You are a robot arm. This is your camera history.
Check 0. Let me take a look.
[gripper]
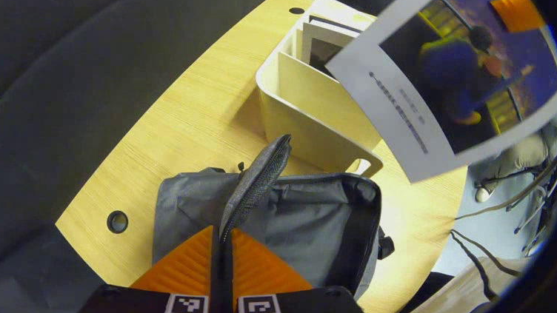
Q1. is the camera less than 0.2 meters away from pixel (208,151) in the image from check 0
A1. No

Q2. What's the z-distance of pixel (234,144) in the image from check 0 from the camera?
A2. 0.490 meters from the camera.

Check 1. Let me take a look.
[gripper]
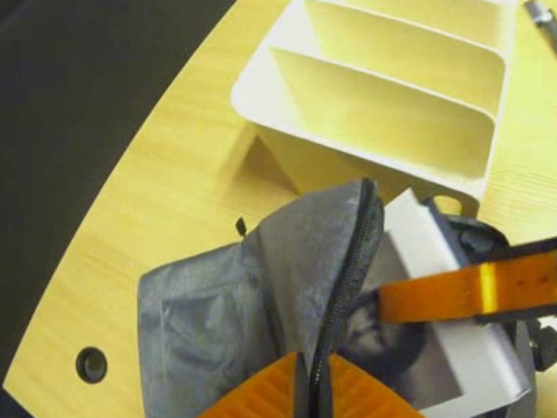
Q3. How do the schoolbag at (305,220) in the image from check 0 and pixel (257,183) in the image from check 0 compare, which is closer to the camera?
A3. Looks like pixel (257,183) in the image from check 0.

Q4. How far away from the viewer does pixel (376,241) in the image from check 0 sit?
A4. Approximately 0.361 meters.

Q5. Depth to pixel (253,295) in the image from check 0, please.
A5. Depth: 0.080 meters.

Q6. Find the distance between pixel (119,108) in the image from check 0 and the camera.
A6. About 0.405 meters.

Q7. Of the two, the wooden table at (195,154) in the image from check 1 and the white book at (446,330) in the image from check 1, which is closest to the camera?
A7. The white book, it seems.

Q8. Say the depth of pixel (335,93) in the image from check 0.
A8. That's 0.402 meters.

